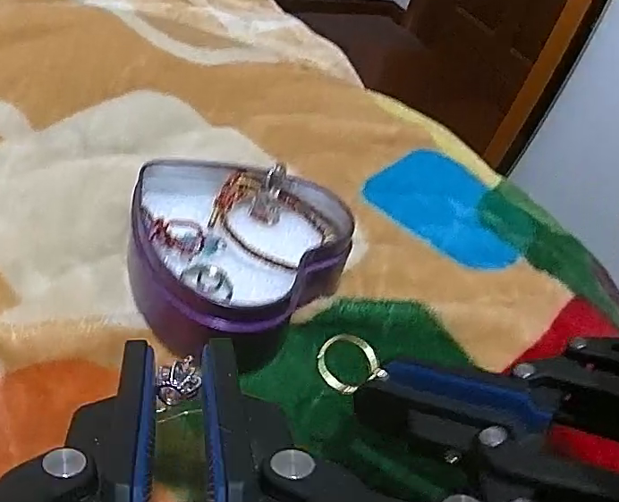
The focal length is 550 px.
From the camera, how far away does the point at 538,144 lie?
49.17 inches

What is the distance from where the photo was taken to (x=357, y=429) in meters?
0.206

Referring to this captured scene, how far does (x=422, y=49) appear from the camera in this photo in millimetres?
2124

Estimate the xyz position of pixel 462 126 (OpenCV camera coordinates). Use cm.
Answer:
(53.3, -40.8, 179.1)

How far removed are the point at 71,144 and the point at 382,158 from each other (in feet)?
0.620

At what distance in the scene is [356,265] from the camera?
27.1 cm

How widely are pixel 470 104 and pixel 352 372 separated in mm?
1894

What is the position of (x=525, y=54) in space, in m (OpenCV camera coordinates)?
(0.807, -0.676, 1.786)

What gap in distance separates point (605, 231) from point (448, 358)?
1.109 metres

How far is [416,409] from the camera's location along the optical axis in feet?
0.521

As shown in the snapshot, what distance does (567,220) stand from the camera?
1.230m

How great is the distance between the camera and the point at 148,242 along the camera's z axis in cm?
20.4

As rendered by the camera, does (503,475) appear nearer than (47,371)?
Yes

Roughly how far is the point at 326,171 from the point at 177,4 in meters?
0.405

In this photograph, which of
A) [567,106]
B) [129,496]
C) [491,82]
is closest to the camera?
[129,496]

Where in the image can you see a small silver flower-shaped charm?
(178, 379)

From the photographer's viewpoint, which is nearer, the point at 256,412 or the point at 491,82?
the point at 256,412

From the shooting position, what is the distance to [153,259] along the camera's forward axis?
7.83 inches
